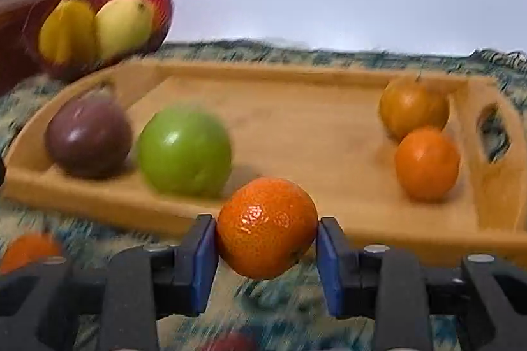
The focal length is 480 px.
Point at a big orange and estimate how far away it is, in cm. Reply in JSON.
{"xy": [267, 223], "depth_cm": 13.2}
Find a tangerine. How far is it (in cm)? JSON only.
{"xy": [426, 160], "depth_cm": 26.6}
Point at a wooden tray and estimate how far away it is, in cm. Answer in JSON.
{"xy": [305, 126], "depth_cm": 38.7}
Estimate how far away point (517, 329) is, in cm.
6.0
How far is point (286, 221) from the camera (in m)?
0.134
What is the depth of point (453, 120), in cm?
38.5
